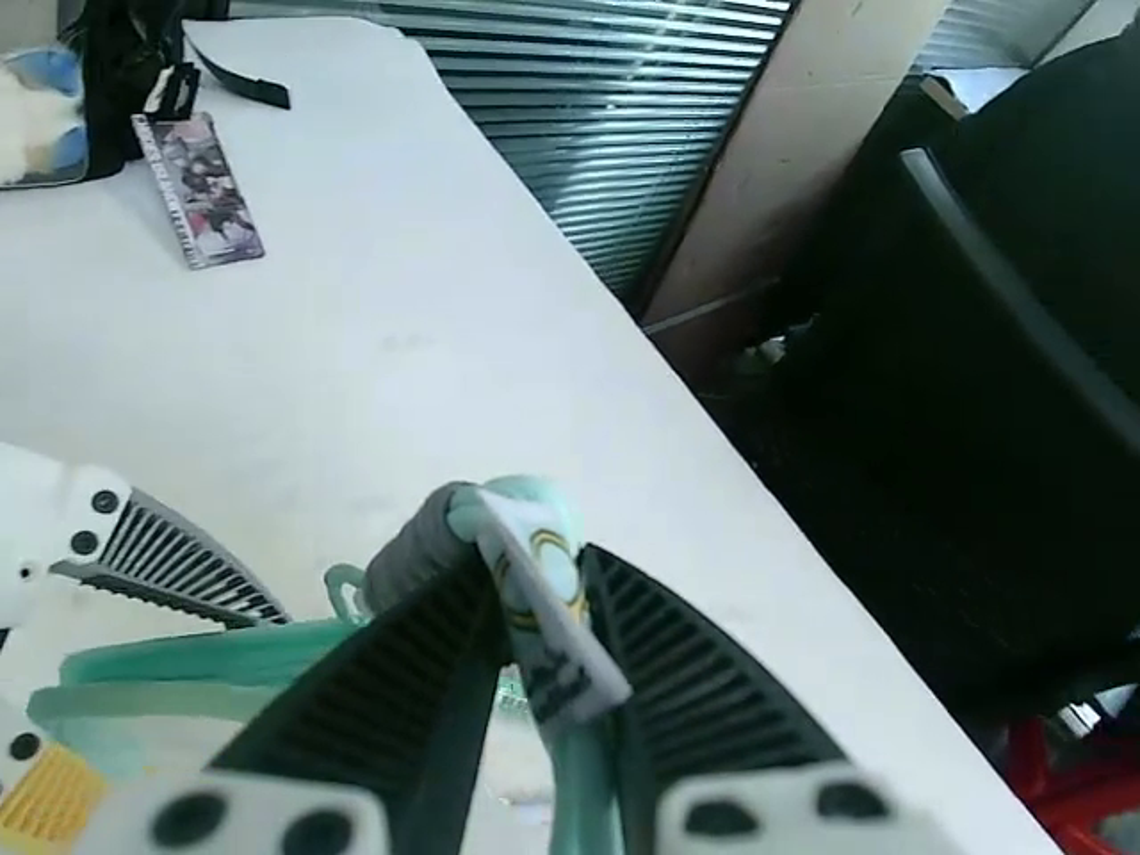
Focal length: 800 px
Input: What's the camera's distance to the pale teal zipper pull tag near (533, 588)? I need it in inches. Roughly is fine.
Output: 4 inches
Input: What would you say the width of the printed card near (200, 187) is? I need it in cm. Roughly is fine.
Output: 4 centimeters
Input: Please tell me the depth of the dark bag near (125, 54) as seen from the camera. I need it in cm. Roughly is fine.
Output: 46 centimeters
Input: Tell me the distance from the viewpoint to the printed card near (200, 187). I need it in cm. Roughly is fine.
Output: 50 centimeters
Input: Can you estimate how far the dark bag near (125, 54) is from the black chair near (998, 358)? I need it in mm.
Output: 582 millimeters
